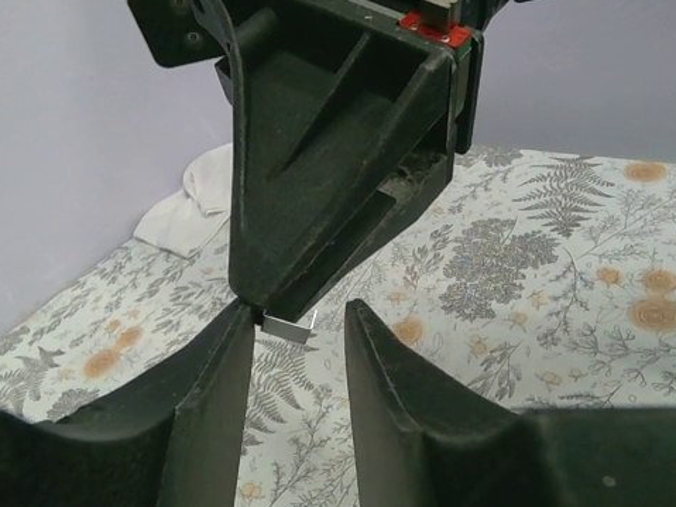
the depth at pixel column 562, row 239? A rough figure will do. Reply in plain English.
It's 556mm away.
depth of pixel column 608, row 382
A rough figure will do. Reply in plain English.
420mm from the camera.
Report the depth value at pixel column 563, row 112. A rough figure will do. Reply in plain English.
Roughly 709mm from the viewpoint.
How far into the scene is pixel column 608, row 91, counting from the camera? A rough figure will do. Reply in plain English.
About 665mm.
What is the range offset of pixel column 493, row 326 behind pixel column 220, row 28? A rough figure will do. Reply in plain English.
Pixel column 493, row 326 is 319mm farther back.
Depth to pixel column 335, row 67, please. A rough figure will do. Reply in plain English.
The camera is 163mm from pixel column 335, row 67.
How far are pixel column 608, row 91 and pixel column 493, row 326 from each other? A rough figure will do. Reply in plain English.
Close to 366mm.
